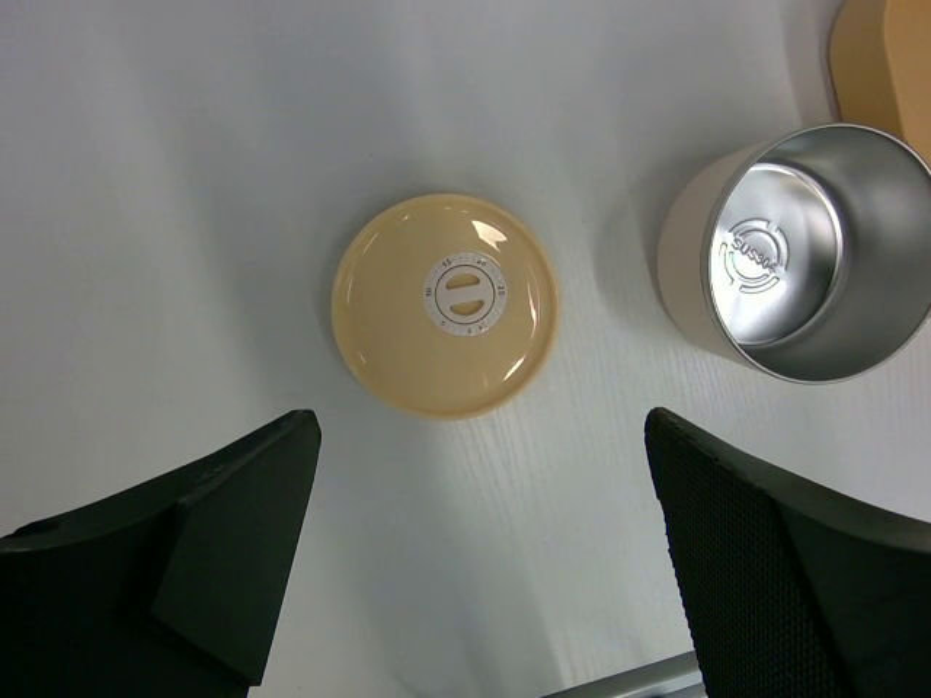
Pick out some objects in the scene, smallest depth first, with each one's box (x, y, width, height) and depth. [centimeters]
1. beige round lid: [332, 195, 225, 224], 28.7 cm
2. stainless steel cup: [658, 124, 273, 258], 30.9 cm

